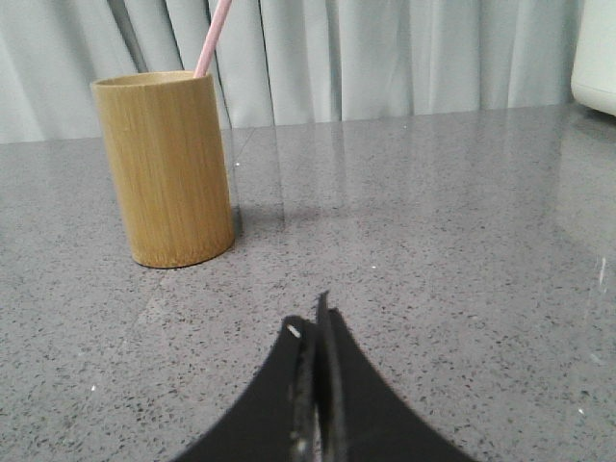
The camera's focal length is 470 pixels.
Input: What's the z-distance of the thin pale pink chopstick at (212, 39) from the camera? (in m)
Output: Approx. 0.319 meters
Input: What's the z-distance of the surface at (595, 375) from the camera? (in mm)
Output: Approx. 219 millimeters
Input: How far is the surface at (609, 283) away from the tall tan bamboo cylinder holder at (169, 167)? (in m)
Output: Approx. 0.284 meters
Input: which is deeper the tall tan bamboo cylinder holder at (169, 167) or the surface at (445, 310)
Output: The tall tan bamboo cylinder holder at (169, 167)
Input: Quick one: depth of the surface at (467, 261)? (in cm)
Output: Approx. 32.3 centimeters
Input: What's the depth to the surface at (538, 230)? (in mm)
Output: Approx. 357 millimeters
